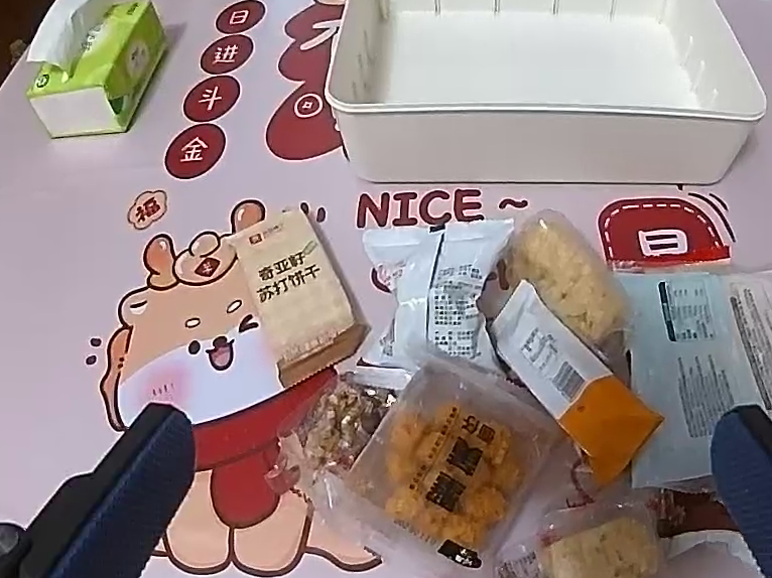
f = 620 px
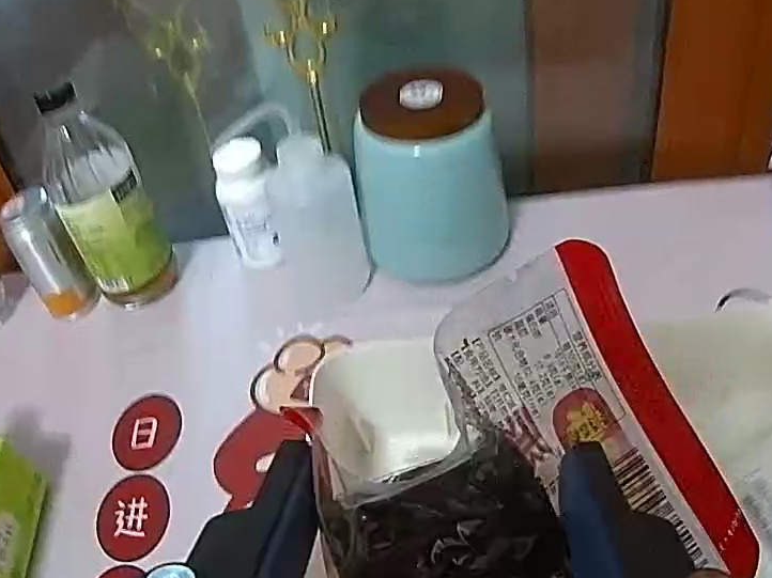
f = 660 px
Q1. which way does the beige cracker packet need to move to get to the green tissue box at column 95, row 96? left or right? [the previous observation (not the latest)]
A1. left

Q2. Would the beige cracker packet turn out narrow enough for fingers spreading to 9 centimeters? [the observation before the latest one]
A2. yes

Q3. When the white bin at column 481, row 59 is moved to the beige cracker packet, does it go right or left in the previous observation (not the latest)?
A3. left

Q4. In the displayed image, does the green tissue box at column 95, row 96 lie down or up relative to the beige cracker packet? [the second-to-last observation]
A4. up

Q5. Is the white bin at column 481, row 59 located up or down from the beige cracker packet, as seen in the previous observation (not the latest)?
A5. up

